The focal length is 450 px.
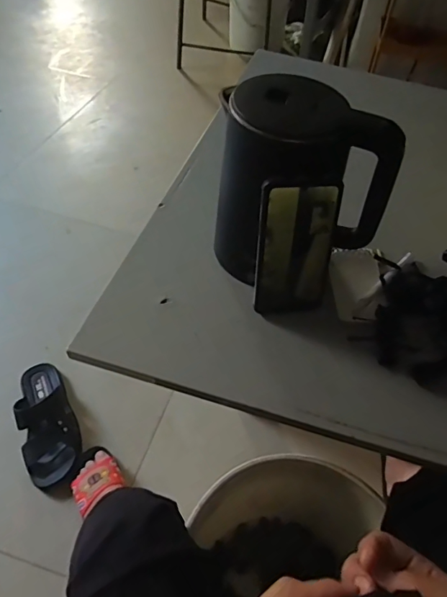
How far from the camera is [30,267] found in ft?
4.15

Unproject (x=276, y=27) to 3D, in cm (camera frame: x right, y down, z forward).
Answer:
(28.6, -145.8, 230.2)

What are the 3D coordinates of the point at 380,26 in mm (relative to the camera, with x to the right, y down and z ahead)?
(615, -1067, 1647)

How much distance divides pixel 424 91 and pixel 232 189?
66.6 centimetres

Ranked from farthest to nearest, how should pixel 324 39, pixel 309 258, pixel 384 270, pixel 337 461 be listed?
1. pixel 324 39
2. pixel 337 461
3. pixel 384 270
4. pixel 309 258

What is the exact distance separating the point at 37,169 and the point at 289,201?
4.500 ft

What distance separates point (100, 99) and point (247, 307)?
1.68 m

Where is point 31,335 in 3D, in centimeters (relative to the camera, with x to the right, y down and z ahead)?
(-46.1, 8.7, 113.9)

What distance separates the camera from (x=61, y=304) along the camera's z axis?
3.889 ft

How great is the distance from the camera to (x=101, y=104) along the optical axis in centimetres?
183.6

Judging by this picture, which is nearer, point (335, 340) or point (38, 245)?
point (335, 340)

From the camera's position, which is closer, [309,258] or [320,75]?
[309,258]

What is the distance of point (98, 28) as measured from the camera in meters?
2.30

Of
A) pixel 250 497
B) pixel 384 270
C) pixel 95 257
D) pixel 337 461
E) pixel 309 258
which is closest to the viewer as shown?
pixel 309 258

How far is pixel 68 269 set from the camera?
49.48 inches

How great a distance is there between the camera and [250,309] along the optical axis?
1.738 feet

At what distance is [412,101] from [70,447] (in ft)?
3.39

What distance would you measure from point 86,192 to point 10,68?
3.501ft

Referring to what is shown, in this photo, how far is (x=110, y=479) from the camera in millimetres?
908

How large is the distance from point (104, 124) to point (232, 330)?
1495 millimetres

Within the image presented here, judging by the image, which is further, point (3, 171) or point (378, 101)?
point (3, 171)

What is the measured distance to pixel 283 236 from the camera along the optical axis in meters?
0.46

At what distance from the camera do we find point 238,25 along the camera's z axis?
2.21 metres
